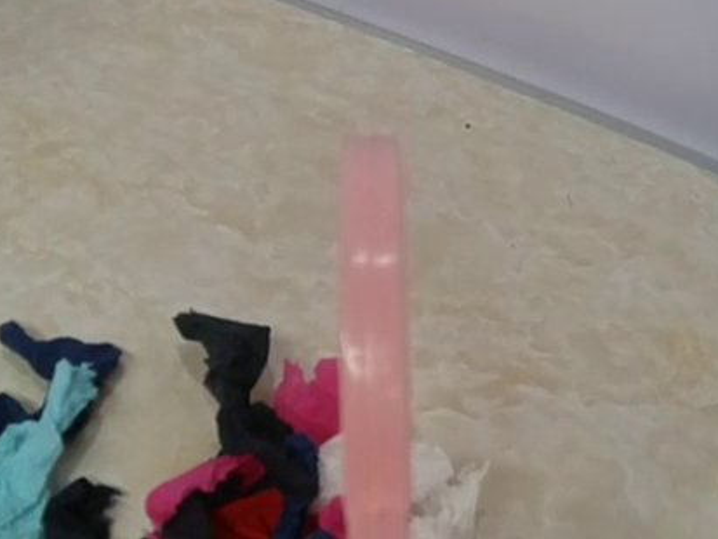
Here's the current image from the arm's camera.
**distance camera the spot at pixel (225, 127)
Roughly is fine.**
Approx. 50 centimetres

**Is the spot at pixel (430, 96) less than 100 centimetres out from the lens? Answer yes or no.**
Yes

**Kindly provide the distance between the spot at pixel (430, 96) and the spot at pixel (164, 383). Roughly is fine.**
Approx. 27 centimetres

